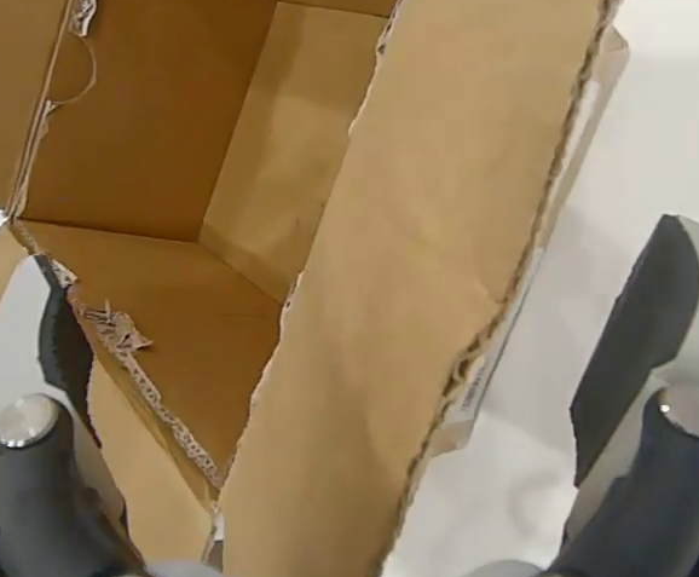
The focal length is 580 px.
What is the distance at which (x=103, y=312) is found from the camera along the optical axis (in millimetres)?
343

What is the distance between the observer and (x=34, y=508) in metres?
0.075

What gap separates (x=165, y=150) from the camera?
47.4 centimetres

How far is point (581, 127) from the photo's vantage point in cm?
28.8

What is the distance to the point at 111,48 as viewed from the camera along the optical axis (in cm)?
41.2

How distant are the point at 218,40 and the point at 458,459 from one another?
0.359 metres

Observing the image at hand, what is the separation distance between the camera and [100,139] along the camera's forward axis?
17.27 inches

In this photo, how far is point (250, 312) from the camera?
0.417 metres

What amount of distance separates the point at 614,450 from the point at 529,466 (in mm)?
253

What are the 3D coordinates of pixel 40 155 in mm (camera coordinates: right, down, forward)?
(-227, -93, 418)

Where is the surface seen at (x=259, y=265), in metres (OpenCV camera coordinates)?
(-0.074, -0.015, 0.467)

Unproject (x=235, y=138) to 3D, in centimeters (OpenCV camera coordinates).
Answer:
(-10.4, -12.6, 50.2)

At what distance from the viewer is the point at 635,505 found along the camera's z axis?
6.8 cm

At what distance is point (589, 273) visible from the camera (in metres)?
0.291

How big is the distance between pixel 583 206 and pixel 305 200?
207 mm
